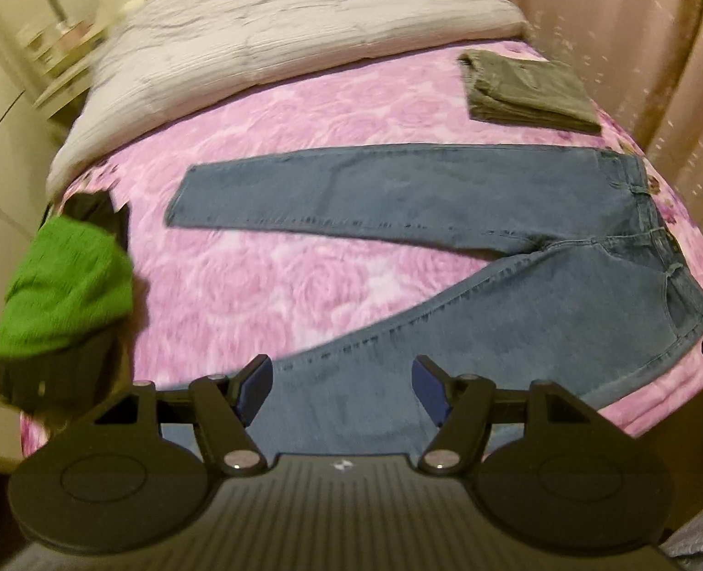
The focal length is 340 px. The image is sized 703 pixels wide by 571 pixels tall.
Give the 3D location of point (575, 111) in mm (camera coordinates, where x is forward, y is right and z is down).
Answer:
(500, 441, -338)

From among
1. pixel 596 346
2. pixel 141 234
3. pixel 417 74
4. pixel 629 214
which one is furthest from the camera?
pixel 417 74

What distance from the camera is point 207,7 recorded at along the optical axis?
812 mm

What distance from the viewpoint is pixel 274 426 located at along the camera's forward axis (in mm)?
372

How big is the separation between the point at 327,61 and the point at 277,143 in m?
0.285

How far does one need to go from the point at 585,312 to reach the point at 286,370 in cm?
39.4

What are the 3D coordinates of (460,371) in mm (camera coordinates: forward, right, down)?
(376, 126, 100)

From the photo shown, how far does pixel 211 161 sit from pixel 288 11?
22.87 inches

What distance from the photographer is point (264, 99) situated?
0.688 metres

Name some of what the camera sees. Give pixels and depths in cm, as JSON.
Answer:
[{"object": "grey pillow", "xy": [280, 42], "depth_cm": 64.7}, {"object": "folded olive garment", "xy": [528, 92], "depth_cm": 52.4}, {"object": "bed", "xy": [267, 280], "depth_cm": 48.4}]

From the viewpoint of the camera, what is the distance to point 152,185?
0.616m

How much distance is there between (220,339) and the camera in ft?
1.478

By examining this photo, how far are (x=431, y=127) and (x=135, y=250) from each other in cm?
60.3

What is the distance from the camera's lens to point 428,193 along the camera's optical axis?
20.42 inches

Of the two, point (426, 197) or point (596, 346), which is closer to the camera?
point (596, 346)

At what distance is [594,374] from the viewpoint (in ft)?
1.099

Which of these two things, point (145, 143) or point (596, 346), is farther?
point (145, 143)

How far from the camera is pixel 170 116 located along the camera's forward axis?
2.336ft
